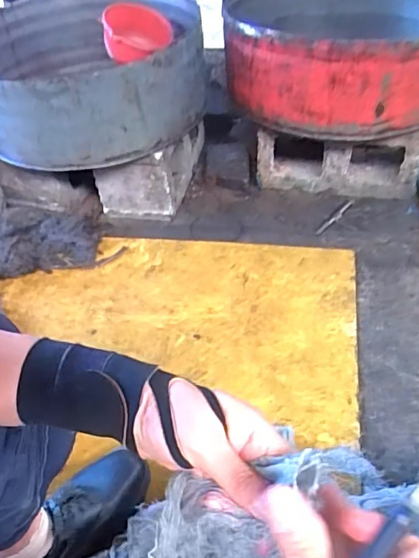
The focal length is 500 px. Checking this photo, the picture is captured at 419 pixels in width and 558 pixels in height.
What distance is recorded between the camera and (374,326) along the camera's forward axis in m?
0.931

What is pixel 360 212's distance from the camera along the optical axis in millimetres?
1168

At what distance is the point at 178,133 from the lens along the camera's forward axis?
1086mm

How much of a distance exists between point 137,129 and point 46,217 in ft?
1.131

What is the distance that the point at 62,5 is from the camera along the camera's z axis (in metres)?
1.320

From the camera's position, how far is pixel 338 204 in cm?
118.1

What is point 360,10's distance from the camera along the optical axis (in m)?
1.292

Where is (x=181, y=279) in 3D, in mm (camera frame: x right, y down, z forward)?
(-60, 2, 1063)

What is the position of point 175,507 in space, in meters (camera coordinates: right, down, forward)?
(-0.021, 0.145, 0.310)

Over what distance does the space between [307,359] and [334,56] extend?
56.4cm

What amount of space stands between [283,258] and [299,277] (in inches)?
2.57

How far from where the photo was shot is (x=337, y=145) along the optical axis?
3.692ft

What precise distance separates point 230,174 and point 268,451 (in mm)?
1046

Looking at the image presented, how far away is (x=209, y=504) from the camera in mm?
281

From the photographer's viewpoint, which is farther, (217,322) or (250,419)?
(217,322)

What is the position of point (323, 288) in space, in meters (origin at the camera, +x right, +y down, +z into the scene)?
(0.231, 0.019, 1.005)

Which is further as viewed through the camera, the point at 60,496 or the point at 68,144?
the point at 68,144

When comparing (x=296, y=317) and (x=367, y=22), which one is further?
(x=367, y=22)

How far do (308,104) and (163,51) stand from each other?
0.996 feet

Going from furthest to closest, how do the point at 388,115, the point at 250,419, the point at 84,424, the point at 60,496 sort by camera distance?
the point at 388,115, the point at 60,496, the point at 84,424, the point at 250,419

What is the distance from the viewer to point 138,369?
31.4cm

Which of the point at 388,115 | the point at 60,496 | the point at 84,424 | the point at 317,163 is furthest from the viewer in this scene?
the point at 317,163

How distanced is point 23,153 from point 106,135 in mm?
208
